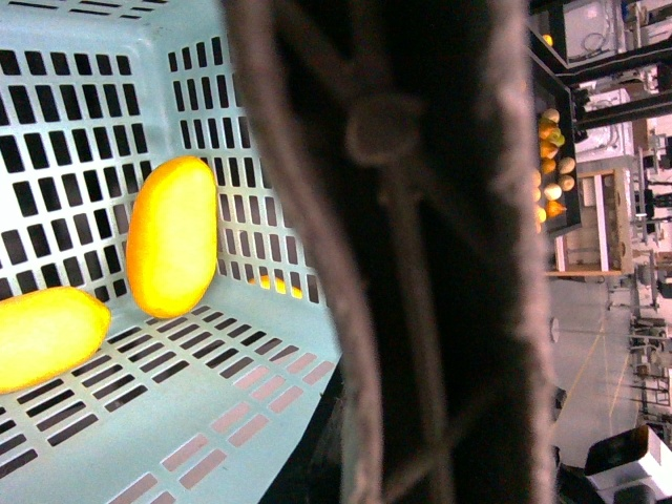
**depth from camera for point (83, 235)
Give it in inches. No need to be exact. Just the number.**
11

**The lemon at pixel (47, 336) closer than the mango at pixel (170, 236)?**
Yep.

**Report the depth value at point (258, 314). Give it in inches. No need to be exact. Just the number.**
12

**How far into the scene is point (144, 35), counting from the camera? Give it in inches. No need to be exact. Just the number.**
11

**Depth to point (182, 330), please. Give it in inches. No need to be exact. Just the number.**
12

**Camera-to-point (55, 469) range? Give it in inches. No need to be exact. Just the number.**
8

